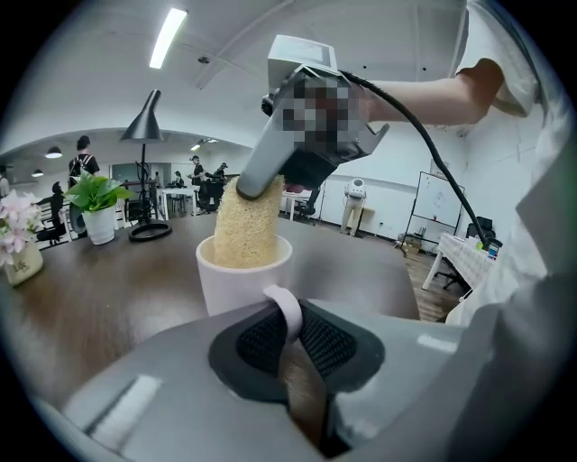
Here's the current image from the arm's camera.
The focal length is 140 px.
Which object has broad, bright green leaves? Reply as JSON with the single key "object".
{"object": "potted plant"}
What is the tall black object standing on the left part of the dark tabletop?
It is a desk lamp.
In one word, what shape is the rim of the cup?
Round
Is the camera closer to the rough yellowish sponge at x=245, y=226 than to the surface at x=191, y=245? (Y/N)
Y
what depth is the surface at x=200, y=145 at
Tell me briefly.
Close to 3.67 meters.
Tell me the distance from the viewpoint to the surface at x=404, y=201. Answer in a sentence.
The camera is 2.62 meters from the surface at x=404, y=201.
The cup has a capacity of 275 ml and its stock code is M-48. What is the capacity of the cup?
275 ml
